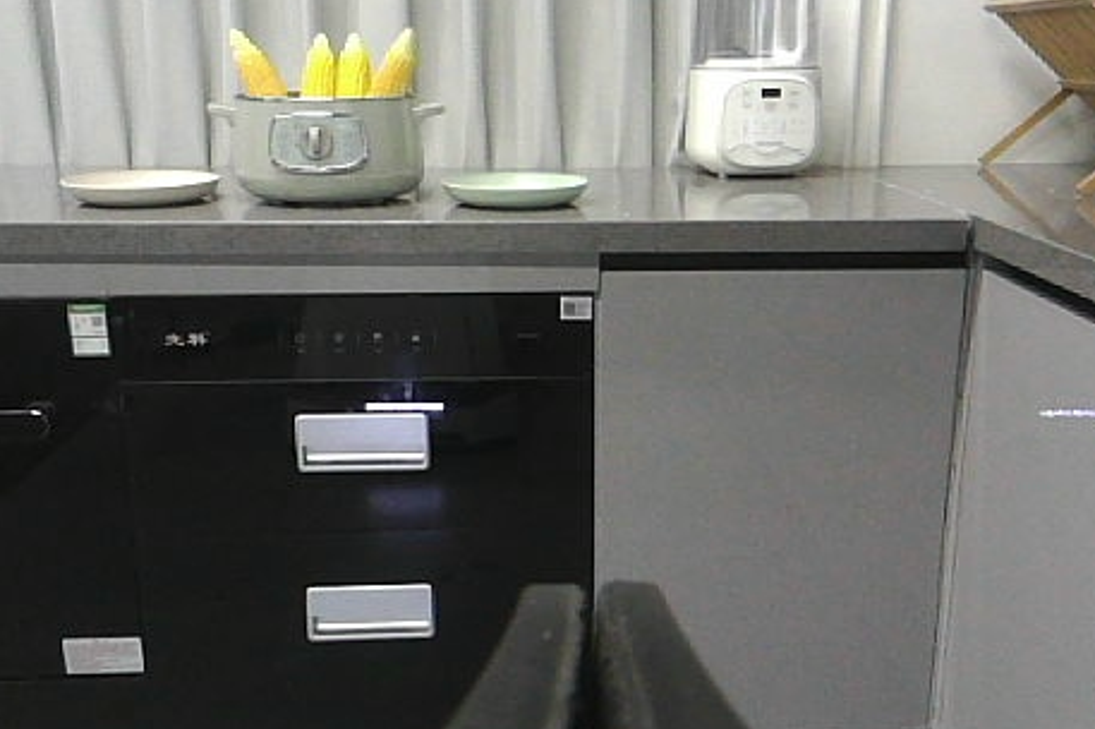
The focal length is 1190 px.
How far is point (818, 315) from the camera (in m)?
1.476
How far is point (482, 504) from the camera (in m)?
1.534
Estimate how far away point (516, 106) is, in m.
2.027
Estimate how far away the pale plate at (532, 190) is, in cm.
155.5
